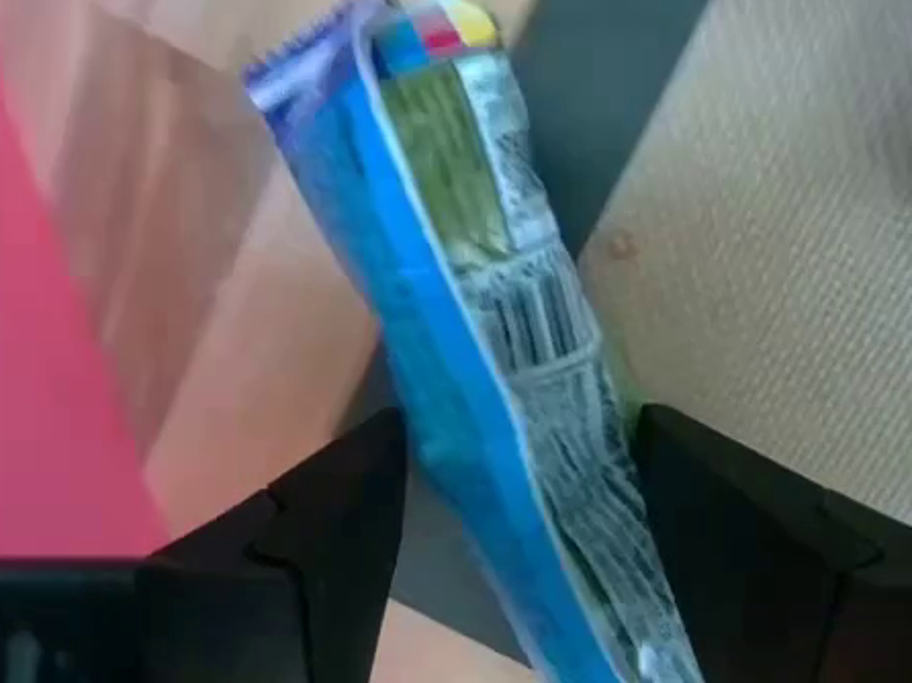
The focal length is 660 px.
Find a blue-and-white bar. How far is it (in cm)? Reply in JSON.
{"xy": [483, 338], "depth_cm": 8.6}
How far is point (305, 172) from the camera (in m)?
0.09
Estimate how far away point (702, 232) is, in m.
0.10
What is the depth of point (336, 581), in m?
0.07
